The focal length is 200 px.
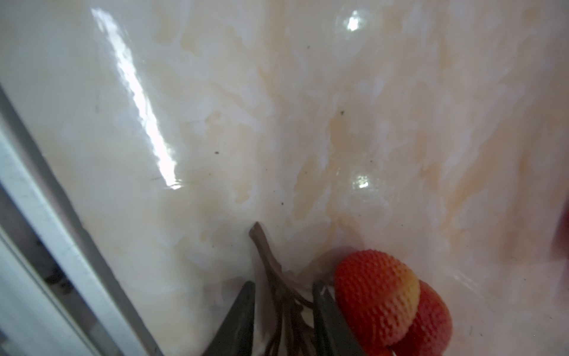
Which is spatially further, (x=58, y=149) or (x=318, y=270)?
(x=318, y=270)

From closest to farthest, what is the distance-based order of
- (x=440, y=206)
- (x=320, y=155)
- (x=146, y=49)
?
(x=146, y=49), (x=320, y=155), (x=440, y=206)

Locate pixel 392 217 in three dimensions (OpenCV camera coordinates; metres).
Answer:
(0.061, 0.021, 0.112)

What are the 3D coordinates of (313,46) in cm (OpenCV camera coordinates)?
(1.2, -4.7, 7.6)

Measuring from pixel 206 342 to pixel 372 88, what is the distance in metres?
0.143

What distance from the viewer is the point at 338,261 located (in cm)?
11.1

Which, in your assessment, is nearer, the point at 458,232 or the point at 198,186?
the point at 198,186

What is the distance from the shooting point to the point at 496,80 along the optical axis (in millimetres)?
103

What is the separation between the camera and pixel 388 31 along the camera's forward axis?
82 mm

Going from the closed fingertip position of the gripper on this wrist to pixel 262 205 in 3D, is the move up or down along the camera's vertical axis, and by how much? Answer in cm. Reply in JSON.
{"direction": "up", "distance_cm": 3.9}

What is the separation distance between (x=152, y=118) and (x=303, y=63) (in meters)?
0.059

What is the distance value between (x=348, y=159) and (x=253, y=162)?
0.045 metres

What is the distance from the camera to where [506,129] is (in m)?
0.114

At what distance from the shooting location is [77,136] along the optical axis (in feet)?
0.218

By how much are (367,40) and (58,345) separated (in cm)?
17.7

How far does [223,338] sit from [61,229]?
0.071 meters

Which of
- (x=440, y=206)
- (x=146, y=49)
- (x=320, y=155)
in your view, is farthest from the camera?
(x=440, y=206)

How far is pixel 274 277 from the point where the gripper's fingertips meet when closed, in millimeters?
7

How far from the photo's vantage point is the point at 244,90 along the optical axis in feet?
0.245

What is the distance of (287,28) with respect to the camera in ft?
0.237

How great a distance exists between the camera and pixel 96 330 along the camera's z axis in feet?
0.296

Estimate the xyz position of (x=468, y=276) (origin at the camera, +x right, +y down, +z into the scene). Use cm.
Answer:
(13.7, 6.8, 14.7)

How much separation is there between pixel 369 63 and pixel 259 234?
0.084m

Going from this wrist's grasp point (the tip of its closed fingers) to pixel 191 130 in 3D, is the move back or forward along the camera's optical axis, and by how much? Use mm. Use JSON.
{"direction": "back", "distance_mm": 20}

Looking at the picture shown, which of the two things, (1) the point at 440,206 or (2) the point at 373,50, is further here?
(1) the point at 440,206

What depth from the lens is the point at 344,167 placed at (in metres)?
0.095

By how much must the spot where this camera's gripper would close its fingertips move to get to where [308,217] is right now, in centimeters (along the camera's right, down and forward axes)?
(1.4, -3.2, 0.4)
